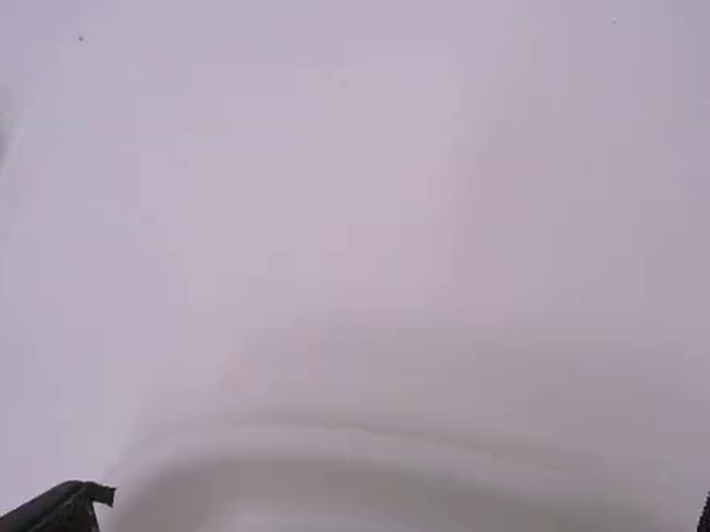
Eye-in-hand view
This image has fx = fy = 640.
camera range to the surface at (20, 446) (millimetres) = 241
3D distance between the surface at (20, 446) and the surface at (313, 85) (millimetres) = 186
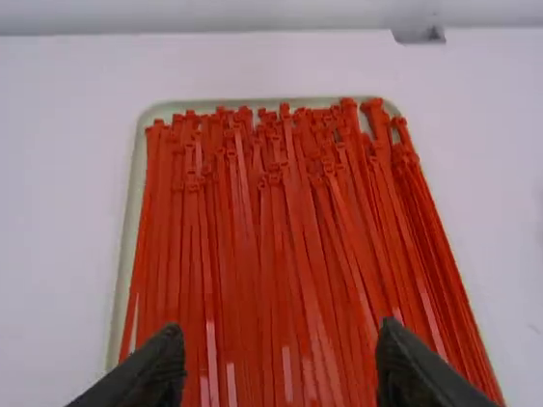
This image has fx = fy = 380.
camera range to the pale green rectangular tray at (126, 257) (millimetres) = 295
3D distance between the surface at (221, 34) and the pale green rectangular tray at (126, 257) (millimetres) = 303
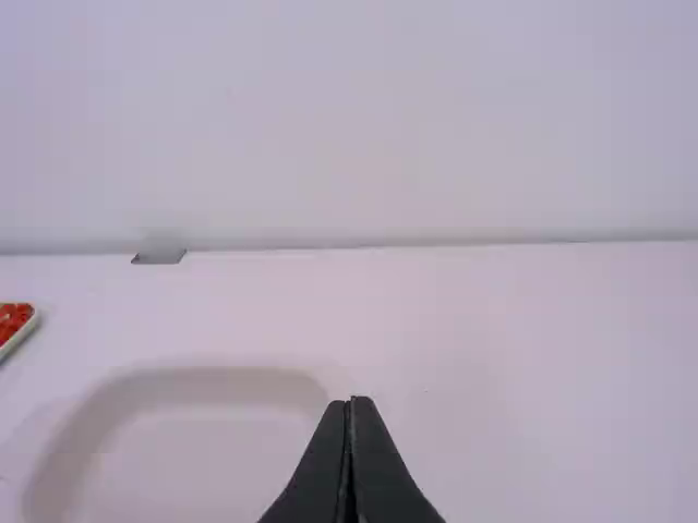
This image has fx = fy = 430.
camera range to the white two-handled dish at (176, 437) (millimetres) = 317
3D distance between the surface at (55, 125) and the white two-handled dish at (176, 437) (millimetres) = 429
